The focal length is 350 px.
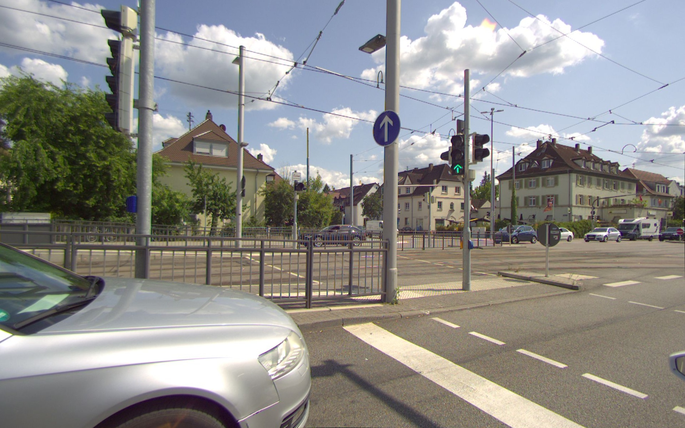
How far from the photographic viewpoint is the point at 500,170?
216 feet

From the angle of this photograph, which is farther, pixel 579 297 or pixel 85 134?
pixel 85 134

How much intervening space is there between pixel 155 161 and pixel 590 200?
210ft

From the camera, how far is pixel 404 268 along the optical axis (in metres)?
10.4

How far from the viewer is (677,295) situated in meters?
7.37

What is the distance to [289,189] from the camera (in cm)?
3119

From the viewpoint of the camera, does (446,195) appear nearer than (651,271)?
No

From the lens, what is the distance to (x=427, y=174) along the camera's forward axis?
6997 cm

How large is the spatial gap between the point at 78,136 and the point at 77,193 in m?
3.48

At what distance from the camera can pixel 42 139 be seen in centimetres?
2079

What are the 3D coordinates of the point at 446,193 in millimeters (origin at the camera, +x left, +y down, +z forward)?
(-19339, -4345, 67367)

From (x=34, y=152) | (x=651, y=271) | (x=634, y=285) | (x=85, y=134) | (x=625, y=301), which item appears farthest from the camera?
(x=85, y=134)

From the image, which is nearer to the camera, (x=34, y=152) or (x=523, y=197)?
(x=34, y=152)

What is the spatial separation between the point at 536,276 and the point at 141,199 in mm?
8530

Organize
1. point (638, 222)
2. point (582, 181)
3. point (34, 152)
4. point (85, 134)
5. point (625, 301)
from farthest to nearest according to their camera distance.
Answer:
point (582, 181), point (638, 222), point (85, 134), point (34, 152), point (625, 301)

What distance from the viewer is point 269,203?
31.9 metres

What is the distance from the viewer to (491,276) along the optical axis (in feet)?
28.6

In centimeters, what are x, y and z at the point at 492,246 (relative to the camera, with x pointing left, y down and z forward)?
(-863, 167, 2051)

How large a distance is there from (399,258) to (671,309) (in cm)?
761

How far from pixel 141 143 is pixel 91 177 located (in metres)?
22.4

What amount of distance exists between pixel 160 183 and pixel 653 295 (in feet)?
89.5

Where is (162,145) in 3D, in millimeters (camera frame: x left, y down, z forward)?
(15420, -5740, 29611)

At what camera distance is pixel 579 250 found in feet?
60.2
